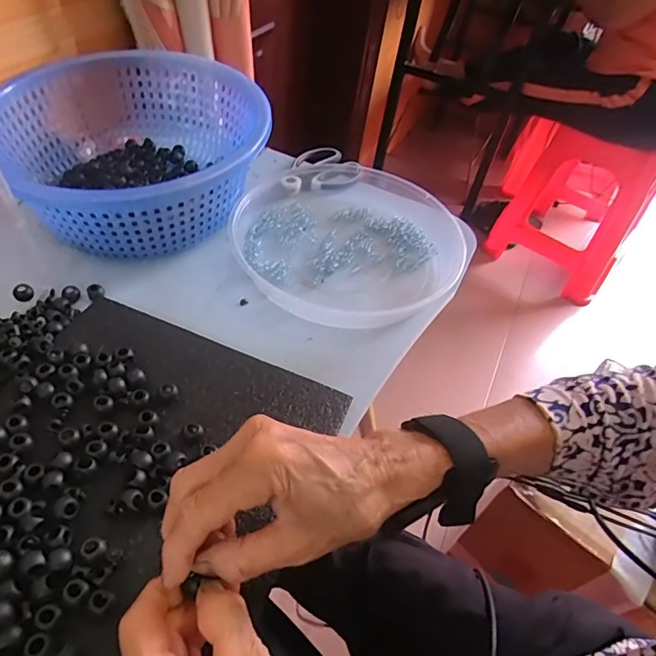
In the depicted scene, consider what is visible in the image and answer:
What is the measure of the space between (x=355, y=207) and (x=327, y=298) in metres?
0.150

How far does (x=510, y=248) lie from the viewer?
1.875 meters

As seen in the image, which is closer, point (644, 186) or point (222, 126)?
point (222, 126)

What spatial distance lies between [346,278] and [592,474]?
0.272 meters

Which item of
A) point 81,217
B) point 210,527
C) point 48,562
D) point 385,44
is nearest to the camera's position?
point 210,527

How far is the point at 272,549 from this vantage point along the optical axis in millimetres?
239

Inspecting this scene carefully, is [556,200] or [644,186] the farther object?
[556,200]

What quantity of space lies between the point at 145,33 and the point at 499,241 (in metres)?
1.594

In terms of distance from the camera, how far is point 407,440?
27.8 cm

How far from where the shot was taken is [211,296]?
0.456 metres

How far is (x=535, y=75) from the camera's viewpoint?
1478mm

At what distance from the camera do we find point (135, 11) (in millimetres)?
558

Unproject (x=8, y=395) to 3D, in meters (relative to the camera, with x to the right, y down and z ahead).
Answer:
(-0.237, 0.050, 0.342)

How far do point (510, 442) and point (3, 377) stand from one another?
36.1 cm

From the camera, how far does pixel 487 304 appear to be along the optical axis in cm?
165.0

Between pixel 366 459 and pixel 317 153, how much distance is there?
48.0cm

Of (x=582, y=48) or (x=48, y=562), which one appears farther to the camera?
(x=582, y=48)

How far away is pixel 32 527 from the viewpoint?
0.925 ft

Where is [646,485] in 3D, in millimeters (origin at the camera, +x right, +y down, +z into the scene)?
(197, 98, 312)

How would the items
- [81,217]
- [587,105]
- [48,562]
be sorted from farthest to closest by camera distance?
[587,105] → [81,217] → [48,562]

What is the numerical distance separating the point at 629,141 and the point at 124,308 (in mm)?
1627

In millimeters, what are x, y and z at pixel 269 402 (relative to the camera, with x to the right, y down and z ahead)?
(-47, 58, 374)

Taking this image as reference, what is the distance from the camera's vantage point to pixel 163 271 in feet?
1.514
